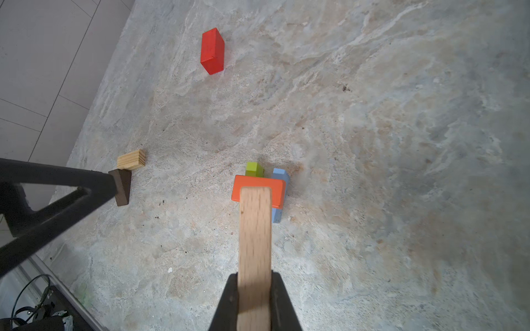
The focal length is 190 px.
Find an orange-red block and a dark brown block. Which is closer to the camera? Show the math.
Orange-red block: pixel (212, 48), depth ≈ 31.3 cm
Dark brown block: pixel (122, 175), depth ≈ 34.9 cm
Compare the depths: 31.3 < 34.9
Answer: orange-red block
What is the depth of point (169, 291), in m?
0.28
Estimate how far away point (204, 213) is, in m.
0.28
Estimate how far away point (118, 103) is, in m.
0.44
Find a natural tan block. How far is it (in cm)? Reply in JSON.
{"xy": [131, 161], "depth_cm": 35.2}
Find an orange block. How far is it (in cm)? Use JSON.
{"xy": [247, 179], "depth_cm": 21.8}
